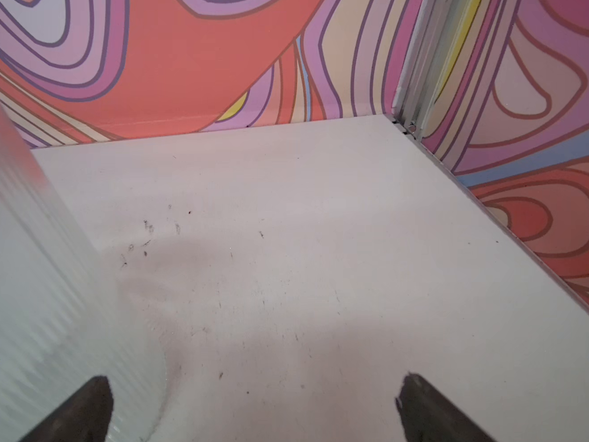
- Find the distance between pixel (188, 369) and the camera. [millimetres]
- 173 mm
- If you stretched a string from pixel (407, 294) straight to pixel (299, 259), how long would it be (millimetres)?
- 80 mm
- From this vantage point, how far off is pixel (344, 149) (millimetres)?
- 358 mm
- Depth to pixel (407, 294), please. [millimetres]
- 226 mm
- How far away from the viewer does pixel (35, 65) sit (millimetres)?
- 307 mm
